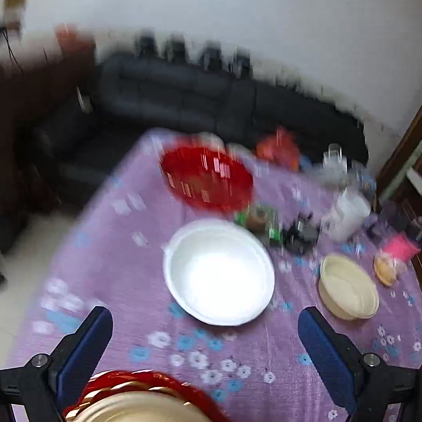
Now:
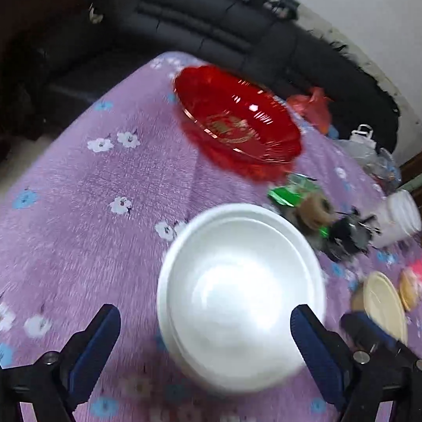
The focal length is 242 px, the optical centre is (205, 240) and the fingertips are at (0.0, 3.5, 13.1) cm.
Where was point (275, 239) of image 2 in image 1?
[234, 242]
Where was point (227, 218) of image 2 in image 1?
[199, 234]
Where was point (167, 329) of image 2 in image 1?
[174, 301]
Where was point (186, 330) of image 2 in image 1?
[185, 303]
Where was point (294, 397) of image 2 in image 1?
[279, 349]
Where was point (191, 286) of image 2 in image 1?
[184, 277]
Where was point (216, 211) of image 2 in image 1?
[191, 230]
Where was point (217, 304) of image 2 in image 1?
[203, 288]
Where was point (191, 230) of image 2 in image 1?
[177, 244]
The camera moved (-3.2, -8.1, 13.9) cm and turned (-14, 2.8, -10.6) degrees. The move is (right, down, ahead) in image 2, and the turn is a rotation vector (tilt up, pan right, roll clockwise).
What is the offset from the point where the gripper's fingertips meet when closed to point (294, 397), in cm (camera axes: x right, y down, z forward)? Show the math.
In image 1: (279, 349)
Lens distortion: too large to triangulate
Depth: about 21.7 cm
Right of the camera: about 10.0 cm
Down from the camera: about 17.7 cm
Offset = (right, down, depth) - fingertips = (10.0, 17.7, 21.7) - (0.0, 3.5, 13.1) = (10.0, 14.2, 8.6) cm
Between the fingers? no
